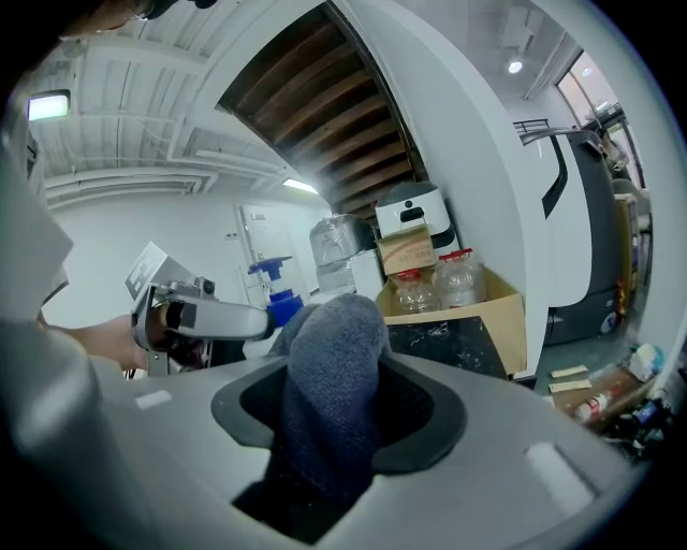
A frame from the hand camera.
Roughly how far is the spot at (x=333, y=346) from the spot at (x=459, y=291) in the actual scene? 0.848 metres
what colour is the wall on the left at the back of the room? white
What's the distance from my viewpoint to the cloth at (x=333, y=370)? 0.070 metres
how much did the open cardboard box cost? can't tell from a photo
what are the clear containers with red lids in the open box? clear plastic bottles or jars
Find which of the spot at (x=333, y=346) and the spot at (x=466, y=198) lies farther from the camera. the spot at (x=466, y=198)
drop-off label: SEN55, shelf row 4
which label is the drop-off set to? The drop-off label is SEN55.
